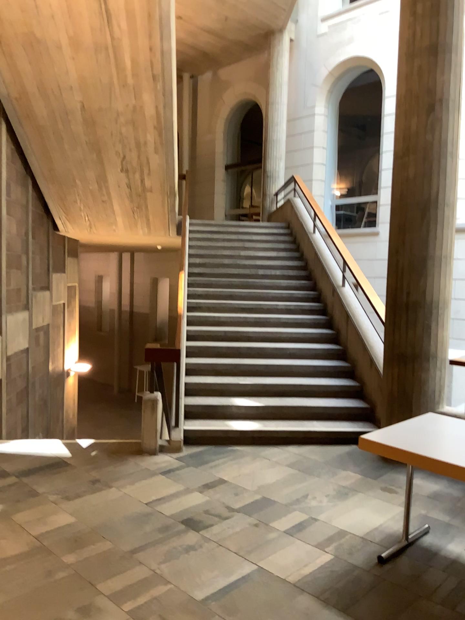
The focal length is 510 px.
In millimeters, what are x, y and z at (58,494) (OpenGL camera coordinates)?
(-1232, -1356, -3650)

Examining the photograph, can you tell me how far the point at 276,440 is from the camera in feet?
16.1

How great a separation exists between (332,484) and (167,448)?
1.55m

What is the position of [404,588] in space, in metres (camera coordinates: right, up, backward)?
(0.89, -1.48, -2.66)

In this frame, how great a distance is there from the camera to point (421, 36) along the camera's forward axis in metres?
4.28

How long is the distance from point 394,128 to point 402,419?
2.58 meters

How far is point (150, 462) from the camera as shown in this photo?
4.32 meters

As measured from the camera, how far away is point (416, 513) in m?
3.47

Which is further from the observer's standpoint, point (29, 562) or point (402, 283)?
point (402, 283)

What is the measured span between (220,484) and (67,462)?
4.35 feet

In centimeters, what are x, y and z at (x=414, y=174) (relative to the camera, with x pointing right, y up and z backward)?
(155, 109, -435)

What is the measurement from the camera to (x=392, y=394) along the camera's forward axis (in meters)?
4.59

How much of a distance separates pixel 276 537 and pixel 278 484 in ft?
2.65

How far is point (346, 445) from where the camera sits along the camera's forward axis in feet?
15.8

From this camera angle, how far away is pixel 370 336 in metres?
4.67

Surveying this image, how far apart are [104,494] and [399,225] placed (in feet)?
10.6

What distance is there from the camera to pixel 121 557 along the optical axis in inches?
112

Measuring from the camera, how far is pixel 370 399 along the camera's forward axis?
484 cm

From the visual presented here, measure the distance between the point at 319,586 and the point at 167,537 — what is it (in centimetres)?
94
